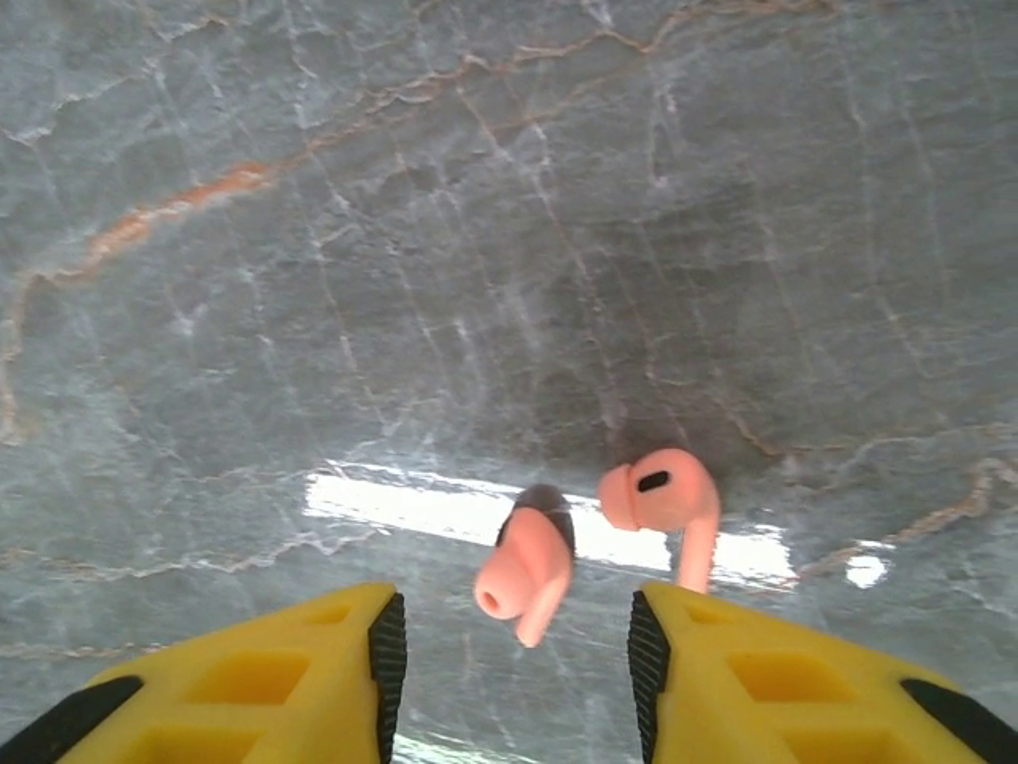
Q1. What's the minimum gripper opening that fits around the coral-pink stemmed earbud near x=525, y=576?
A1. 0.017 m

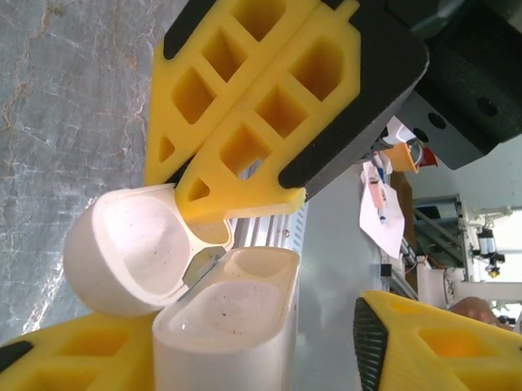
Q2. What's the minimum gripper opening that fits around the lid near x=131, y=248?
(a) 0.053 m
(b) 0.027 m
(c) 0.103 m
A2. b

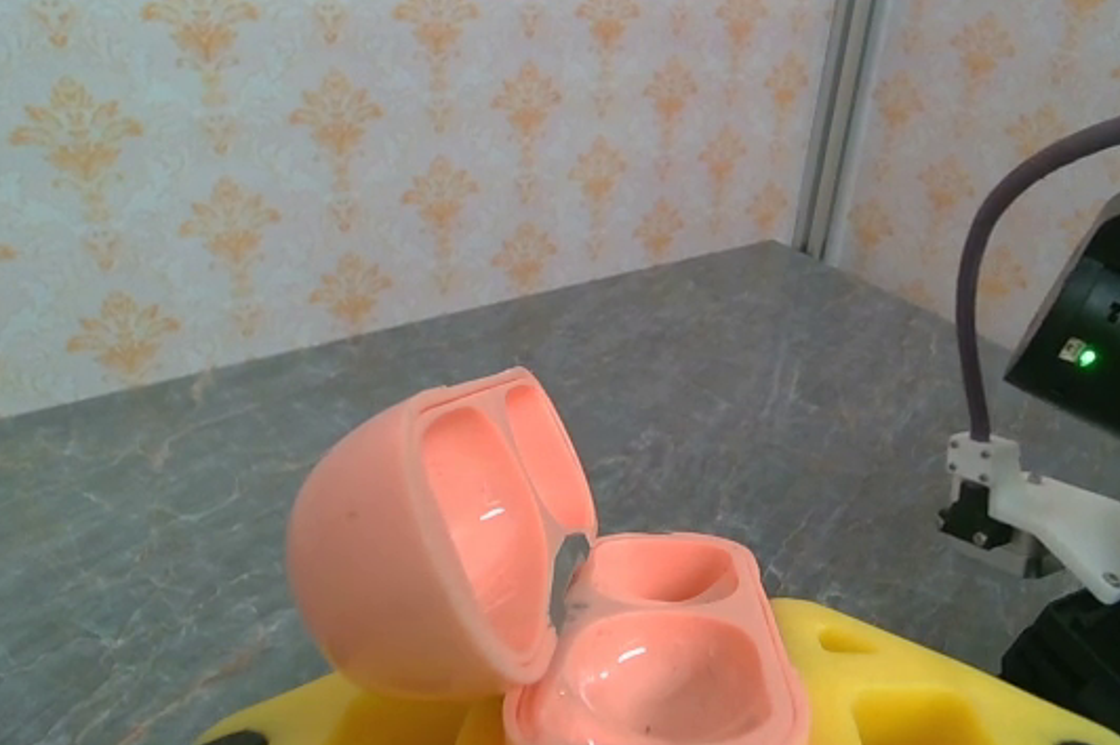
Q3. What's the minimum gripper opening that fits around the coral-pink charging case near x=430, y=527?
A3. 0.023 m

